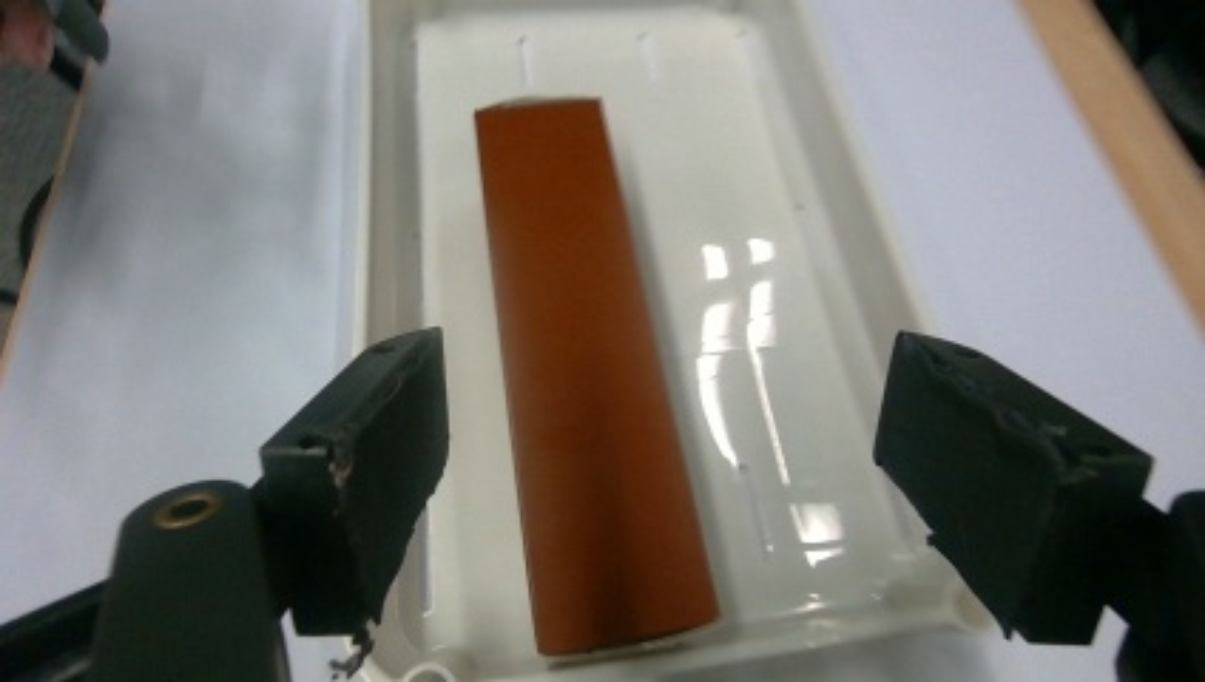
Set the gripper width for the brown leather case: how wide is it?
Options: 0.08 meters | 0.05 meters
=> 0.05 meters
